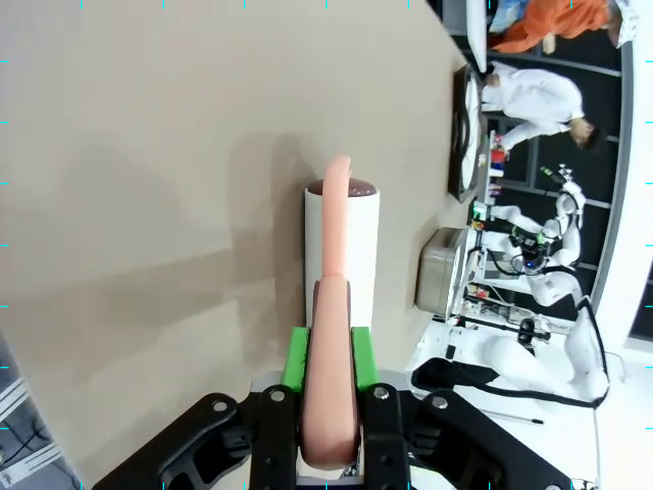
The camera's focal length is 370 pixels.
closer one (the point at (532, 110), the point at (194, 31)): The point at (194, 31).
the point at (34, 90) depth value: 80 millimeters.
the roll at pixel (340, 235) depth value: 165 millimeters.
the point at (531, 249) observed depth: 1132 millimeters.
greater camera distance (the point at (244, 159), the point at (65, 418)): The point at (244, 159).
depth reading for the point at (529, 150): 4339 millimeters.
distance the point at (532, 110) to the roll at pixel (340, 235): 2379 millimeters.
